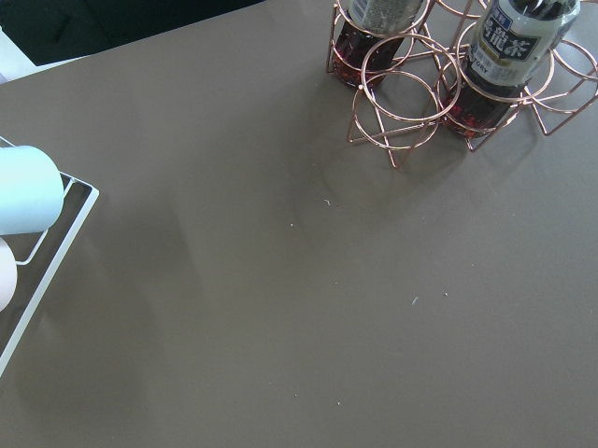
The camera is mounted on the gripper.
The camera's distance to pixel 74,429 comes out to 40.9cm.
The distance between the lens and pixel 243,207 is 46.3cm.
From where the picture was taken, pixel 595,395 is about 42.5cm away.
Pixel 192,288 sits 44.2cm from the camera.
From the lens, pixel 336,211 is about 46.4cm away.
